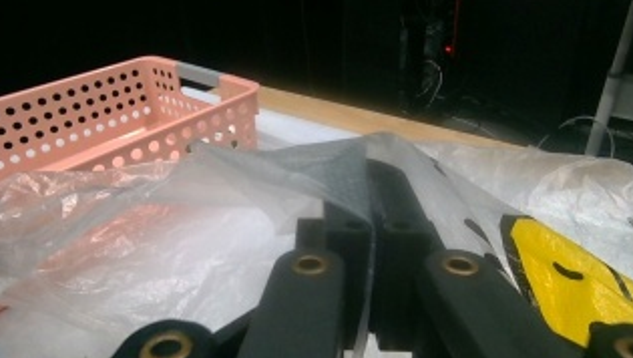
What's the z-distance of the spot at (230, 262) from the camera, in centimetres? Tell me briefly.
It's 31 cm away.
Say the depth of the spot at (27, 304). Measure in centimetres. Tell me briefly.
Maybe 30 cm.
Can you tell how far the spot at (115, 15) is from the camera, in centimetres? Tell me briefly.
Around 120 cm.
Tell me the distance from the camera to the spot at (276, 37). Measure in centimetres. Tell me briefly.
About 142 cm from the camera.
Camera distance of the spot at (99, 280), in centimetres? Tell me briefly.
Maybe 30 cm.
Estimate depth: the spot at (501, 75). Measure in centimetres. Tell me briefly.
It's about 170 cm away.
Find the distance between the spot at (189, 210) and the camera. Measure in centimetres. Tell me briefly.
The spot at (189, 210) sits about 34 cm away.
